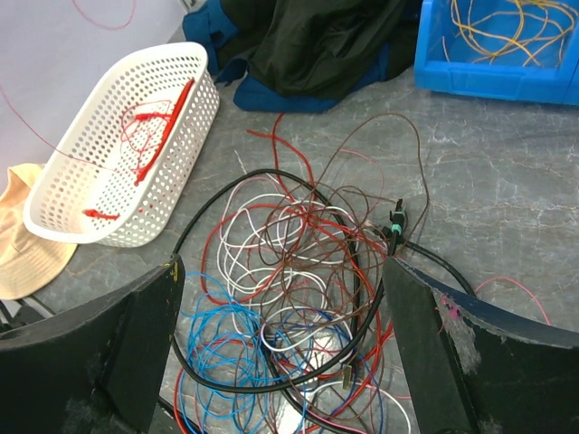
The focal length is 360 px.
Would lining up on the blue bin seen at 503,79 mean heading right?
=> Yes.
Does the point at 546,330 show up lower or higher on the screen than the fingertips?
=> Lower.
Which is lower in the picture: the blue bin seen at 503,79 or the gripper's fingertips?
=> The gripper's fingertips.
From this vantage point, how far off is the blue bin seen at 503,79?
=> 0.368 m.
